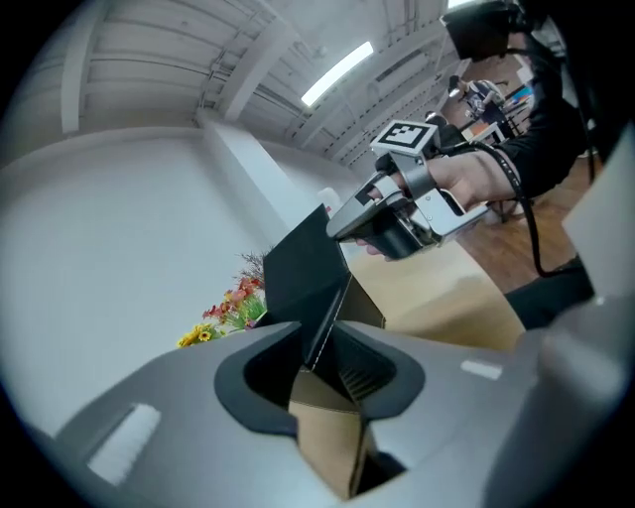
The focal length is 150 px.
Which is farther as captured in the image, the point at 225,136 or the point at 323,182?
the point at 323,182

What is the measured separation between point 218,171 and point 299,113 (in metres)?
2.148

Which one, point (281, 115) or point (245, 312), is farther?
point (281, 115)

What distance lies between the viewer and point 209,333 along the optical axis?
36.4 cm

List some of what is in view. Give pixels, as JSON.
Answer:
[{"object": "black lid", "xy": [303, 273]}]

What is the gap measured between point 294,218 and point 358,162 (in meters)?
4.249

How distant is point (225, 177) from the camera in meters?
1.201

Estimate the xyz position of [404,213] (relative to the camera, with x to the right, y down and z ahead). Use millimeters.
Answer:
(97, -43, 153)

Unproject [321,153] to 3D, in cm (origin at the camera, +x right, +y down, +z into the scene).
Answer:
(10.7, -270.4, 368.2)

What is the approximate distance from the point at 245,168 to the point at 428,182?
1.391 meters

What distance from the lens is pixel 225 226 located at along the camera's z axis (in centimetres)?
104.6

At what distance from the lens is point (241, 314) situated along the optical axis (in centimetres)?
34.0

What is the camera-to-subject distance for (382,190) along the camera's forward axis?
0.480 ft

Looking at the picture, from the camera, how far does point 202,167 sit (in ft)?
3.512

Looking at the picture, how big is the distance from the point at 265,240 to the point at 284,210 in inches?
12.14

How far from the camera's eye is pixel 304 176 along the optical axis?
2394 millimetres

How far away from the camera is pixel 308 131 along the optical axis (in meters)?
2.552
